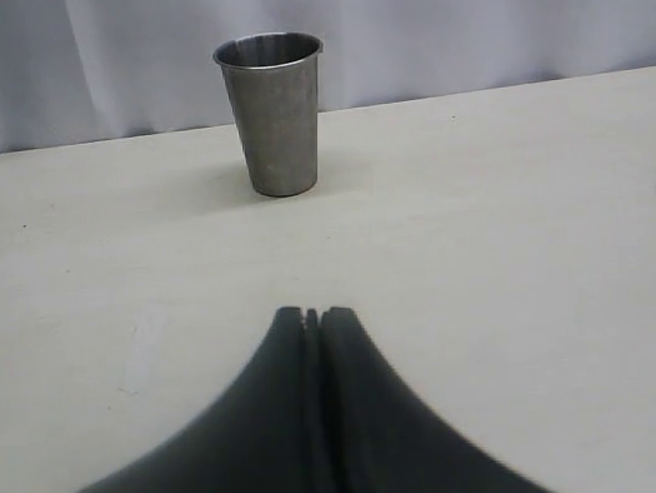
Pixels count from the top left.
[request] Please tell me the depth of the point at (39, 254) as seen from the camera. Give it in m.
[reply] 0.489
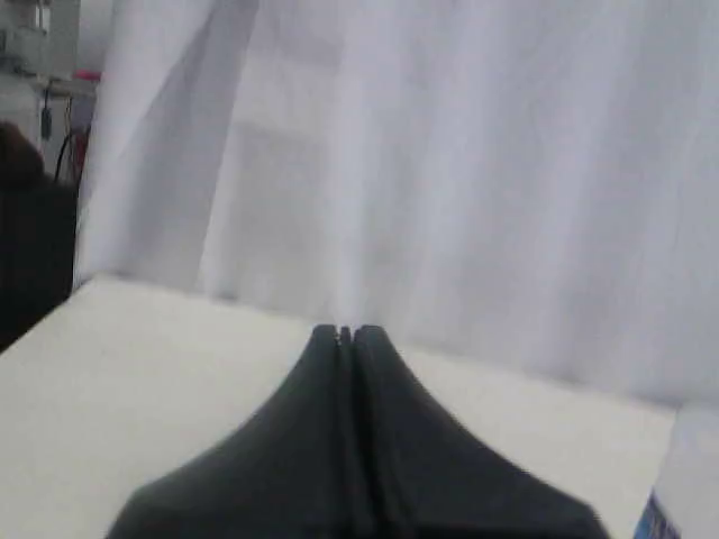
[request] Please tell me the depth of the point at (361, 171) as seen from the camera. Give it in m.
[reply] 0.654
